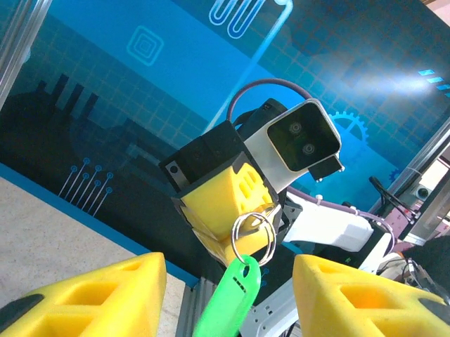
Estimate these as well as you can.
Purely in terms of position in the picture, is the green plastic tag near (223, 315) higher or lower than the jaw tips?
lower

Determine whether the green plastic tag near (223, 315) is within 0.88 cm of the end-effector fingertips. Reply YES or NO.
NO

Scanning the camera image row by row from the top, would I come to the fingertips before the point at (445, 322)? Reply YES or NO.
YES

